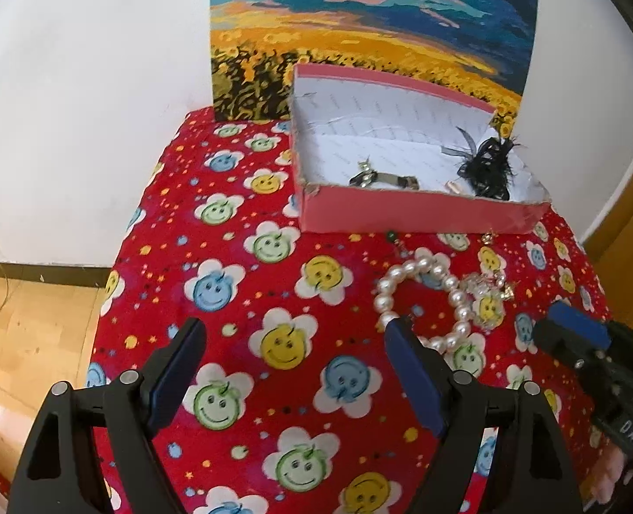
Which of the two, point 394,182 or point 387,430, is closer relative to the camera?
point 387,430

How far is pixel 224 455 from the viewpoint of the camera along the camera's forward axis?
111 millimetres

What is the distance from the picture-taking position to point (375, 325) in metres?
0.172

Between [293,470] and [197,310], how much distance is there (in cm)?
11.6

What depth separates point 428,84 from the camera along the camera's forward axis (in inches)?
10.11

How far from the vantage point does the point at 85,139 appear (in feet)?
1.056

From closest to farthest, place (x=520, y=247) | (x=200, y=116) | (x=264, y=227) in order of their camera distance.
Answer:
1. (x=264, y=227)
2. (x=520, y=247)
3. (x=200, y=116)

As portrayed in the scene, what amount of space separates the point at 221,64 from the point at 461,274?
0.356 metres

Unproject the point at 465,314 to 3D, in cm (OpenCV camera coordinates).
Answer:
(10.8, 4.1, 17.2)

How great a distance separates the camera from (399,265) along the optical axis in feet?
0.627

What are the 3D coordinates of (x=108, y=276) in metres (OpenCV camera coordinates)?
(-0.642, 0.064, 0.654)

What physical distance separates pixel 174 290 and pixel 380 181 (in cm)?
20.9

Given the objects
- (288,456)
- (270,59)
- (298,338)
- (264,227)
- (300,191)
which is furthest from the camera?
(270,59)

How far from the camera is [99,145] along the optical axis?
34.4 centimetres

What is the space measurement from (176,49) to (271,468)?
47.1cm

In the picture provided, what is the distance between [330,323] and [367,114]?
0.257 metres

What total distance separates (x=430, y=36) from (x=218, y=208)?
0.356 m

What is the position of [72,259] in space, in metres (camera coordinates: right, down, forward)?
(-0.741, 0.013, 0.576)

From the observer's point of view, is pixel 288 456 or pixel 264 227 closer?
pixel 288 456

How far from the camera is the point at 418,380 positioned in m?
0.082

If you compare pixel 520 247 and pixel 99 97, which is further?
pixel 99 97

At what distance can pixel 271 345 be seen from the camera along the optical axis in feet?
0.508

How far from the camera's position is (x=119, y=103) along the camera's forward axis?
298 mm
